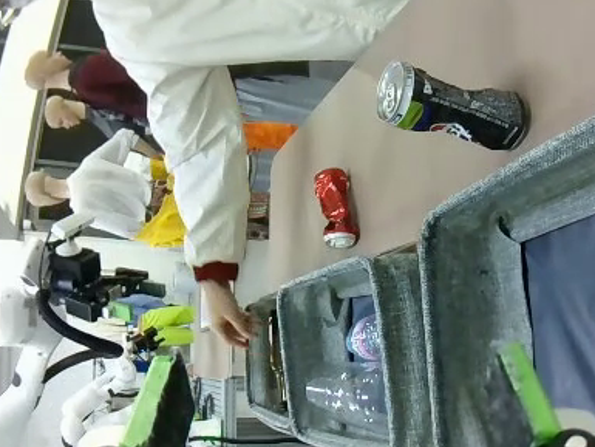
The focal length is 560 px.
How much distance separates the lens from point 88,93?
79.35 inches

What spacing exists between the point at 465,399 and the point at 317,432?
33.6cm

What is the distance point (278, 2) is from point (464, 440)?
0.614 meters

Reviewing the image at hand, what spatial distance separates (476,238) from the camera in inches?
19.07

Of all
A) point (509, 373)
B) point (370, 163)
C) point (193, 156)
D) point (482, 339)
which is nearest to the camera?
point (509, 373)

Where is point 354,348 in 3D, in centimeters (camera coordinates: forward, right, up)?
(67.0, 6.8, -15.2)

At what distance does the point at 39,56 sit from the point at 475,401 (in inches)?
86.29

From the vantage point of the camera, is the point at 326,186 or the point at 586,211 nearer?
the point at 586,211

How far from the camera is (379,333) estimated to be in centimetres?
53.1

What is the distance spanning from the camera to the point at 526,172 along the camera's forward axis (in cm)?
36.4

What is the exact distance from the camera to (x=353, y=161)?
2.845ft

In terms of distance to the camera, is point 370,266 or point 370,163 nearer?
point 370,266

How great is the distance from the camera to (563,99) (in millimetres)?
430

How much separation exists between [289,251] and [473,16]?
2.228ft

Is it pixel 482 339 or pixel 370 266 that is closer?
pixel 482 339

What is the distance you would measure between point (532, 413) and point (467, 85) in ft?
1.725

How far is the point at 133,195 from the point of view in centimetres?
266.6

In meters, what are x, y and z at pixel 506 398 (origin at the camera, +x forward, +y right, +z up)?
(0.114, 0.046, -0.039)

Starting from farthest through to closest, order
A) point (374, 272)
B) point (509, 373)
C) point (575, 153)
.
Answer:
point (374, 272) > point (575, 153) > point (509, 373)

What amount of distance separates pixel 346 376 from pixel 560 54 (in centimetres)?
48.3

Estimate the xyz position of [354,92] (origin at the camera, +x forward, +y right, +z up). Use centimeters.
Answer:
(87.8, 9.0, 20.9)

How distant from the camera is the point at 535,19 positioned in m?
0.464

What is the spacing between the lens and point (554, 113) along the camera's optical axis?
0.441 meters
